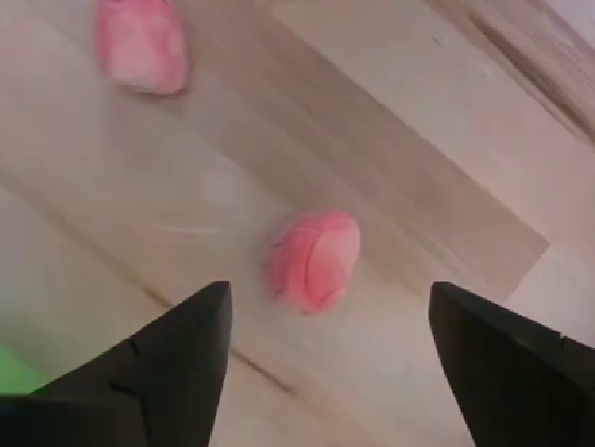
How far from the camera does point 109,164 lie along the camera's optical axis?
0.138 metres

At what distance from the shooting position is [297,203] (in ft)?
0.474

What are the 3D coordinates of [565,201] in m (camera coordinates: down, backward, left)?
(-0.008, -0.152, -0.094)

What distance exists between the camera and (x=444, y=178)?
0.148 metres

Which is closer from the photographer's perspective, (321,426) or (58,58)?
(58,58)

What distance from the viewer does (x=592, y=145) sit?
0.150 meters

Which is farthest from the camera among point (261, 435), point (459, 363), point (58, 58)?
point (261, 435)

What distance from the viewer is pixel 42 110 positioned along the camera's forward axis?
134 millimetres

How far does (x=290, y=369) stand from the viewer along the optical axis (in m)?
0.153

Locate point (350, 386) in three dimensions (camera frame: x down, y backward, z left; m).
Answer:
(0.058, -0.156, -0.019)

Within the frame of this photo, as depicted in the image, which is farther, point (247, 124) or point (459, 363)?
point (247, 124)

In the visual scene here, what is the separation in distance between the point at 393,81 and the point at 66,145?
0.105 meters

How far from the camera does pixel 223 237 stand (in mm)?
144

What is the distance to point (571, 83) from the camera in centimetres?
14.7

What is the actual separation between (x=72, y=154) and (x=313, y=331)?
97 mm

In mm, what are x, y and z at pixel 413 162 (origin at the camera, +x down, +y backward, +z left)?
(-20, -146, -39)

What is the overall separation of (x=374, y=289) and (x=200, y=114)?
8.2cm

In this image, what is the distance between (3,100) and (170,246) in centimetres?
6.7

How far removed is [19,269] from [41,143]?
0.133ft

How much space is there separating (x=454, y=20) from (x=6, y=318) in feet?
0.570

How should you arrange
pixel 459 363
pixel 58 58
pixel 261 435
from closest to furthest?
pixel 459 363 → pixel 58 58 → pixel 261 435

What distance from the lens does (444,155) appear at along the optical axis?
5.77 inches
